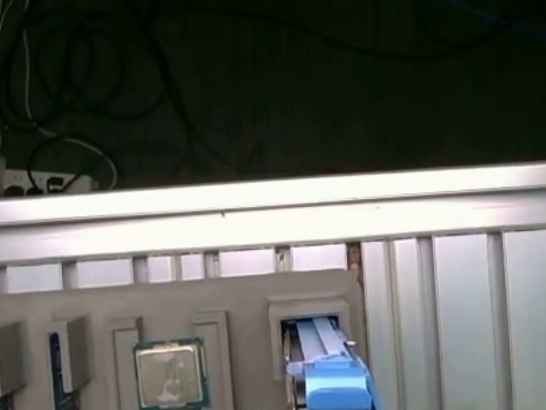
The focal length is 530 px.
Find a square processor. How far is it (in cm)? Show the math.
Location: (170, 367)
Edges: (137, 379), (203, 372)
Apparent size = √((203 − 137)² + (379 − 372)²) = 66 px
Real size ≈ 3.4 cm
Distance = focal length × real size ÷ apparent size = 530 × 3.4 ÷ 66 = 27.3 cm
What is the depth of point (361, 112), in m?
1.126
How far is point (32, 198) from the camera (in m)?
0.296
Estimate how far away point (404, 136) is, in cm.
112.7
